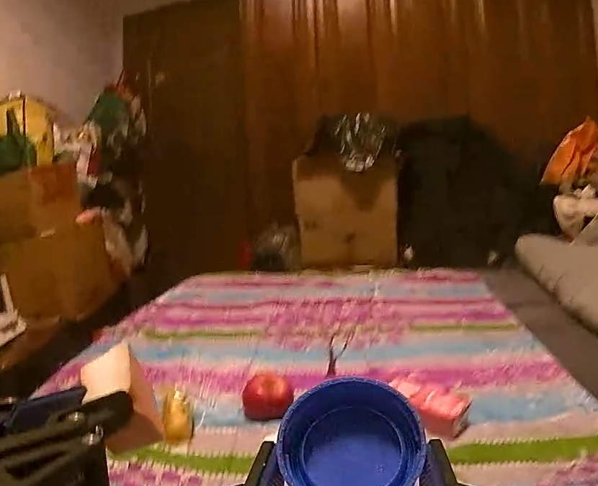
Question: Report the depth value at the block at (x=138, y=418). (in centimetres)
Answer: Approx. 19.0 centimetres

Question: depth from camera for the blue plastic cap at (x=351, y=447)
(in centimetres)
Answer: Approx. 11.6 centimetres

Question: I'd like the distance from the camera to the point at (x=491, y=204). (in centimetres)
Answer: Approx. 172.3 centimetres

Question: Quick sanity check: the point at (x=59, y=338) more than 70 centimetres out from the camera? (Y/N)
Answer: Y

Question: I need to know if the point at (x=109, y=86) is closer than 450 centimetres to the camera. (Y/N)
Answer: Y

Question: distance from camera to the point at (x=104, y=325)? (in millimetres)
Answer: Approx. 1758 millimetres

